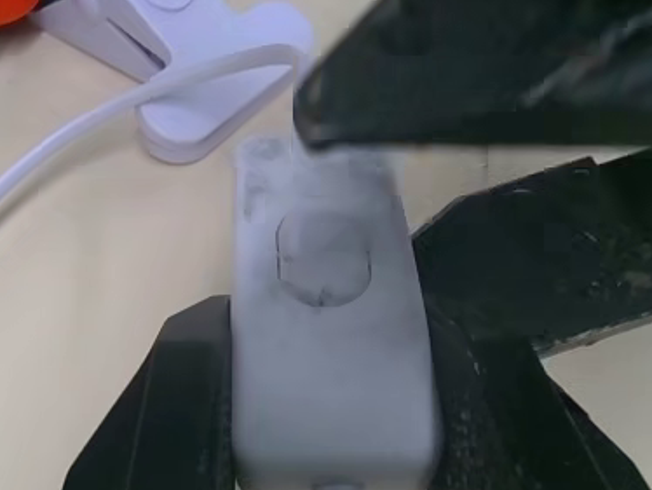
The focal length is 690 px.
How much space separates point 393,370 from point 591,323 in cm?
5.2

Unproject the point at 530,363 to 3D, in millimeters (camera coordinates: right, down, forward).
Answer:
(21, 12, 74)

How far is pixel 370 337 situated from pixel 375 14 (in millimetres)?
36

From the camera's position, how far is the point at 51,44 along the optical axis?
0.24 m

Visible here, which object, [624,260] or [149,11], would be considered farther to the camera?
[149,11]

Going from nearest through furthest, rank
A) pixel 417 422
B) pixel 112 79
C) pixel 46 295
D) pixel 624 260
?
pixel 417 422, pixel 624 260, pixel 46 295, pixel 112 79

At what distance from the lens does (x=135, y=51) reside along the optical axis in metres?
0.22

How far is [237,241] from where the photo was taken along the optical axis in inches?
3.57

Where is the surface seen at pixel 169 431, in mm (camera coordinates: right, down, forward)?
(-15, 18, 65)

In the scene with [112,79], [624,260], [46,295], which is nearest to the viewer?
[624,260]

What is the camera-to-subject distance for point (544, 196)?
12.9 cm

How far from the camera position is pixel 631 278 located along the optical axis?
12.0cm

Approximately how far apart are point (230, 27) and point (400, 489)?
179mm

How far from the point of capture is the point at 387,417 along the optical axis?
0.08 meters

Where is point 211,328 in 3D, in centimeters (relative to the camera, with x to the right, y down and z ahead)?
(-1.4, 1.0, 8.5)

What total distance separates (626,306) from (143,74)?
170 mm

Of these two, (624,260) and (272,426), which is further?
(624,260)

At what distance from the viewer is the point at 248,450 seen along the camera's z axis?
0.08 m

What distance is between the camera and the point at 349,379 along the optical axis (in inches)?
3.15

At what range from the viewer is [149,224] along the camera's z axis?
7.88 inches

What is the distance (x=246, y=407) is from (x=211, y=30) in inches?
6.60

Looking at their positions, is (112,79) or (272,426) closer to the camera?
(272,426)
